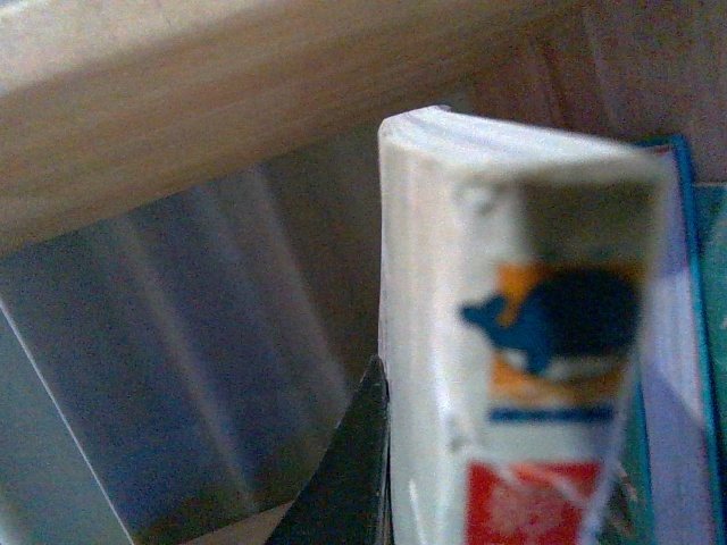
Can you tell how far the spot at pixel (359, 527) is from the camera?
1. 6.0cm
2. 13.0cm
1
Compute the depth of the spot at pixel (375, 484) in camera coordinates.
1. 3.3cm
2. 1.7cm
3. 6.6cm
3
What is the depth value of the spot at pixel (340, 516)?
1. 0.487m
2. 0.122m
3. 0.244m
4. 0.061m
4
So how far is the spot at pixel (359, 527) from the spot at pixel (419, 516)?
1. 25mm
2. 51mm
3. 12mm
1
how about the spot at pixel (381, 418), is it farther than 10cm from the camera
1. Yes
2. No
2
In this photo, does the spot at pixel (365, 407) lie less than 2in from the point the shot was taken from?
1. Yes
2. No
2
